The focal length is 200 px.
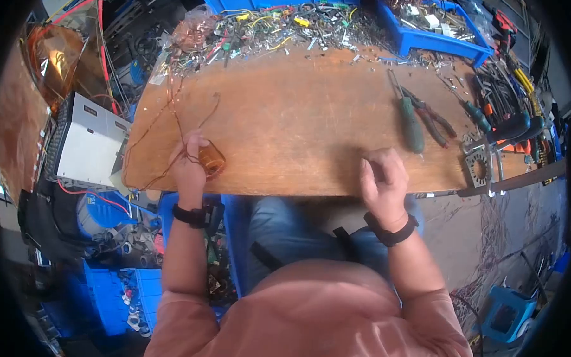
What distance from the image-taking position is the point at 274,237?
516 millimetres

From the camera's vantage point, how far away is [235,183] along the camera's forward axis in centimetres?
37.8

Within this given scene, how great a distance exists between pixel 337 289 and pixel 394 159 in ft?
0.694

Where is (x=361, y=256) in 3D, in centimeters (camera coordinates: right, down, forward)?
(16.7, 17.2, 38.4)

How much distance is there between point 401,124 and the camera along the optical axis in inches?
12.63

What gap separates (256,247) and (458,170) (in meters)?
0.520

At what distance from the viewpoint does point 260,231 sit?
21.75 inches

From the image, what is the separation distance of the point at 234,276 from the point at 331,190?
1.814 ft

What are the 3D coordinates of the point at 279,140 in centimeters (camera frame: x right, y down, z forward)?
(-1.1, -7.3, 37.0)

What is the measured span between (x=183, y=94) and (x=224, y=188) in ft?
1.015

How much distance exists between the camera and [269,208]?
0.602 metres

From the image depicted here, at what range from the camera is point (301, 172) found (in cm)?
35.0

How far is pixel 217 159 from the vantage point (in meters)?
0.342

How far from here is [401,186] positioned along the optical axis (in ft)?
0.794

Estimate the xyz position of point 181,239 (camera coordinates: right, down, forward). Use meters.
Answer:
(-0.180, 0.108, 0.295)

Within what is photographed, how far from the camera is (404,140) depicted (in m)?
0.313
